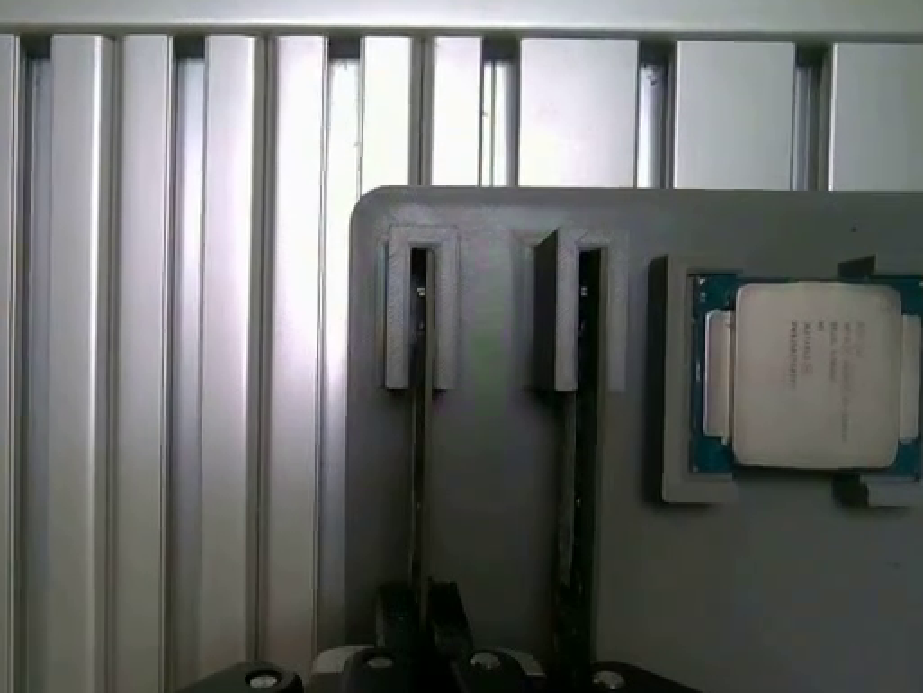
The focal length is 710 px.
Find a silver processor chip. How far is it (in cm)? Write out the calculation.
Position in the image: (817, 391)
Edges: (818, 281), (818, 468)
Size in pixels = 468 - 281 = 187 px
True size ≈ 4.2 cm
Distance = focal length · true size / size in pixels = 710 · 4.2 / 187 = 15.9 cm
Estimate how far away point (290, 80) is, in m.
0.182
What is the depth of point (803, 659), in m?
0.172
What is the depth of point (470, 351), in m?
0.171
